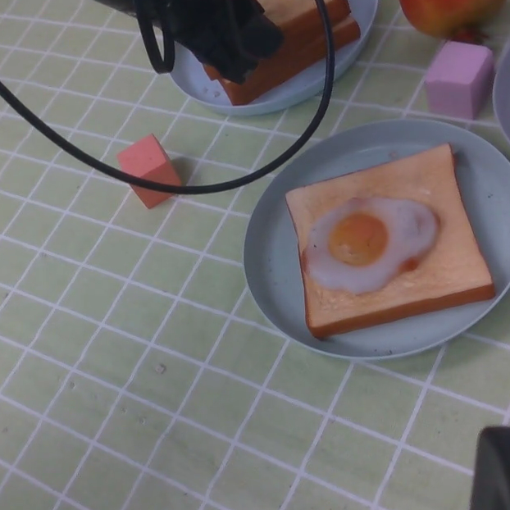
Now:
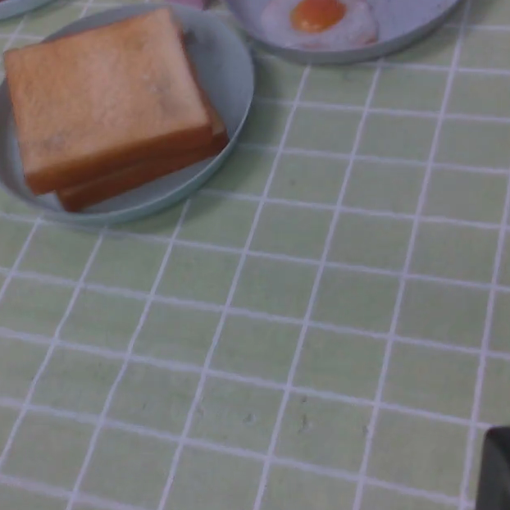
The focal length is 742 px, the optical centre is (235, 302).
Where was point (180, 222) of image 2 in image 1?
[436, 366]
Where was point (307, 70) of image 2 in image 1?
out of view
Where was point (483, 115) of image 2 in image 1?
out of view
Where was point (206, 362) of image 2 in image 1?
out of view
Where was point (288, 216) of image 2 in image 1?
out of view
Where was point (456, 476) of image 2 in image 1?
out of view
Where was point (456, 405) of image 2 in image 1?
out of view
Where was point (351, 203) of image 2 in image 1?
out of view
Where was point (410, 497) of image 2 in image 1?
out of view
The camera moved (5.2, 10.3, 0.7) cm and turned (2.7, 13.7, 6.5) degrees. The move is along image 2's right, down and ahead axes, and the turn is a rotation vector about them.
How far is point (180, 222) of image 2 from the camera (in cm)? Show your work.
Match in image 1: (436, 366)
Lens distortion: small
With the camera's turn undone = (436, 366) rotated by (-2.7, -13.7, -6.5) degrees = (262, 386)
Shift in y = 386 - 222 = 164 px
Pixels from centre = 386 - 302 = 84 px
Depth = (focal length * move down - pixels from centre * move ahead) / shift = (742 * 10.3 - 84 * 0.7) / 164 = (7642.6 - 58.8) / 164 = 7583.8 / 164 = 46.2 cm
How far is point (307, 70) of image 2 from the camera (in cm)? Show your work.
Match in image 1: out of view, so can't triangulate
Estimated depth ~ 51.4 cm
